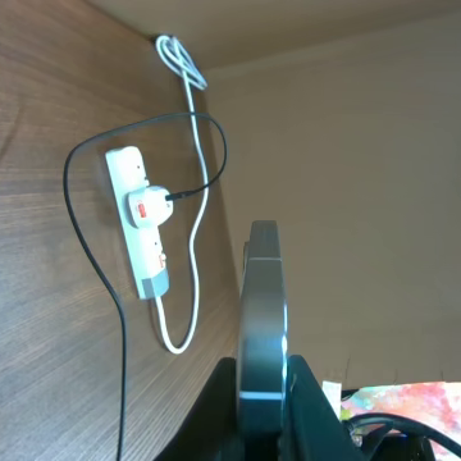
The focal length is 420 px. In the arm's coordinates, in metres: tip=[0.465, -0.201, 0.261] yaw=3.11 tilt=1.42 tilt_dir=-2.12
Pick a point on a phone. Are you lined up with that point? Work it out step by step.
Phone: at (263, 301)
Where the gripper would land if lowered vertically: left of the picture
Error right in the picture ≈ -0.024 m, after correcting for the viewing angle (in raw pixels, the point is right of the landing spot)
Error up in the picture ≈ 0.007 m
Picture right, in the arm's axes = (cos(yaw), sin(yaw)) = (cos(3.11), sin(3.11)) = (-1.000, 0.032)
Picture up, in the arm's axes = (-sin(yaw), cos(yaw)) = (-0.032, -1.000)
Move = error right · picture right + error up · picture up = -0.024 · (-1.000, 0.032) + 0.007 · (-0.032, -1.000) = (0.024, -0.008) m
Goal = tip + move = (0.465, -0.201) + (0.024, -0.008) = (0.489, -0.209) m
Distance to move = √(0.024² + (-0.008)²) = 0.025 m
Lined up (within 0.02 m)? 0.025 ≥ 0.02, so no
